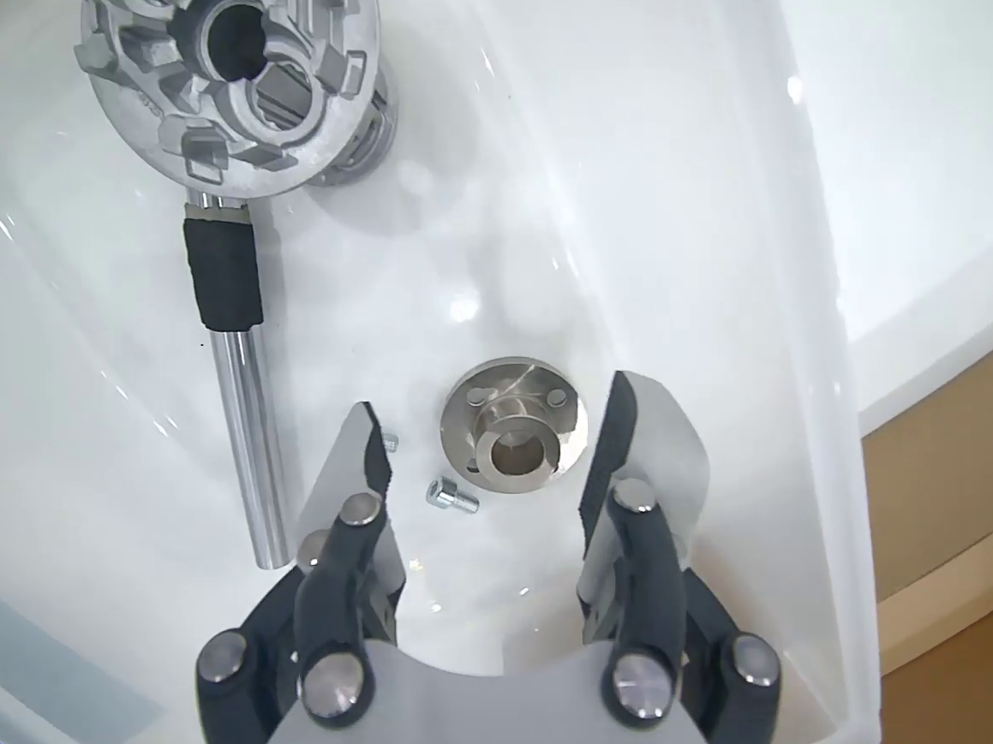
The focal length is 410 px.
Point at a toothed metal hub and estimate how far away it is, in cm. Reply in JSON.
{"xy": [242, 78], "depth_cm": 7.7}
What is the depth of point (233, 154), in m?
0.082
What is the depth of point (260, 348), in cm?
15.2
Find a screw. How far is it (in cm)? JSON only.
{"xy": [445, 496], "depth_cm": 18.2}
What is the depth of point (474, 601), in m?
0.211
